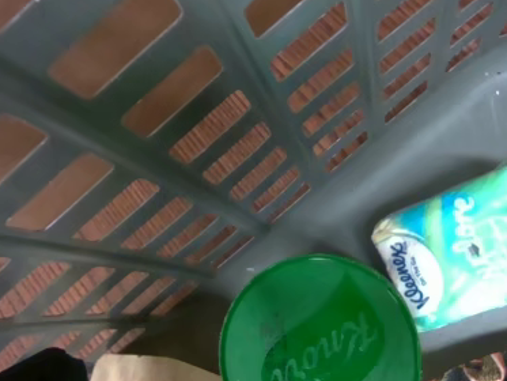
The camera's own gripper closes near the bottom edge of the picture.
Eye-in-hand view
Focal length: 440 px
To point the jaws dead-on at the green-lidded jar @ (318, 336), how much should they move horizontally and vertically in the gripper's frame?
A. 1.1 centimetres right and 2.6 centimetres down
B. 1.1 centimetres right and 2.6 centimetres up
A
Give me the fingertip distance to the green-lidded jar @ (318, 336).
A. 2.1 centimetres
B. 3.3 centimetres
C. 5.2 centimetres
C
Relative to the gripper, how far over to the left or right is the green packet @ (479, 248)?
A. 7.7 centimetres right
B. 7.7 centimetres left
A
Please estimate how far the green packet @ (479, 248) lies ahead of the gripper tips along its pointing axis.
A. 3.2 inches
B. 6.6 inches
A
